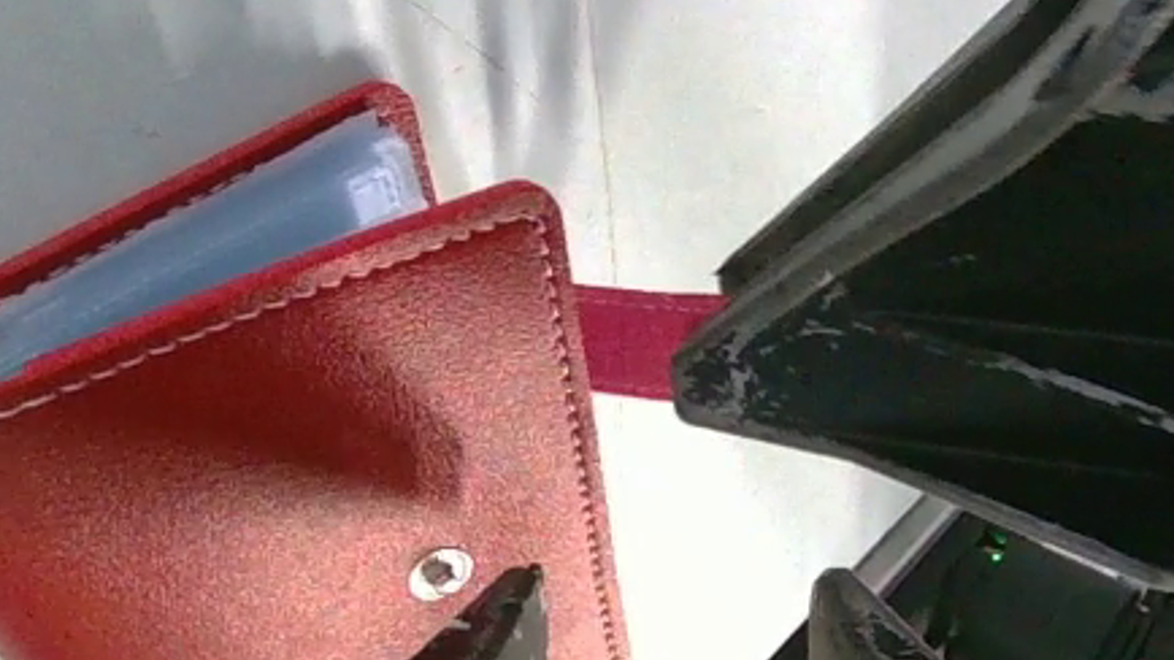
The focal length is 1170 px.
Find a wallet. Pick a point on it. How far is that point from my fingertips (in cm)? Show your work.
Where the fingertips would meet: at (677, 597), depth ≈ 14.9 cm
Wallet: at (215, 434), depth ≈ 12.9 cm
Forward = object depth - fingertip depth = 12.9 - 14.9 = -2.0 cm
Right of the fingertips ≈ -5.1 cm
Down from the fingertips ≈ -2.1 cm
Distance = √(forward² + right² + down²) = √((-2.0)² + (-5.1)² + (-2.1)²) = 5.9 cm
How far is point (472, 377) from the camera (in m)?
0.146
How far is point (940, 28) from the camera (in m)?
0.283
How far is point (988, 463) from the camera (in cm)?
15.6
